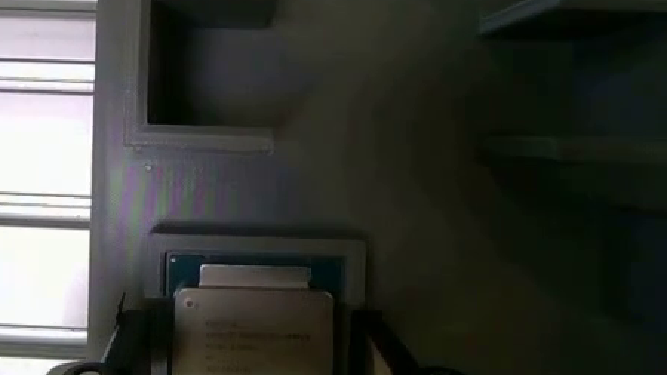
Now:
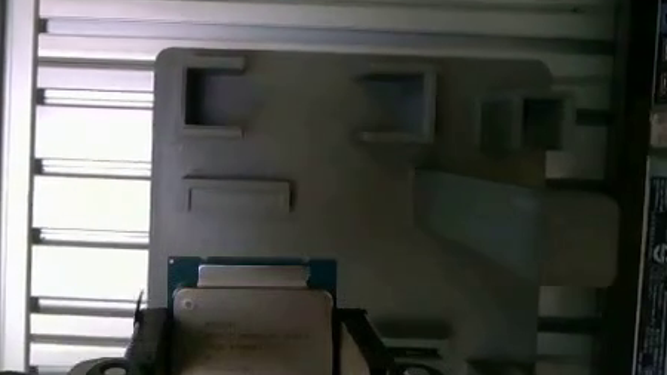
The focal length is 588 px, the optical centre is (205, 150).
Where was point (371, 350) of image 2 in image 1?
on the gripper
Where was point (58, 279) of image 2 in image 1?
out of view
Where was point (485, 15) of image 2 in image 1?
out of view
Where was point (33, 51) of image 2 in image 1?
out of view
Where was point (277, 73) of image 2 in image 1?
[337, 23]
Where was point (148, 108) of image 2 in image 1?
[87, 94]
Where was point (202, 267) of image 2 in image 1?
moved
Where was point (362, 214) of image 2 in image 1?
[499, 297]
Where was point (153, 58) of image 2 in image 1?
out of view
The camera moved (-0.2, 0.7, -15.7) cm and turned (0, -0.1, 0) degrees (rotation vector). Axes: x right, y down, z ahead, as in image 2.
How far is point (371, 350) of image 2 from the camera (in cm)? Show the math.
Match in image 1: it moves with the camera, so can't triangulate
Depth: about 13.2 cm
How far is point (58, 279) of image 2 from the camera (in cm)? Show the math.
Match in image 1: out of view, so can't triangulate
Depth: about 33.4 cm
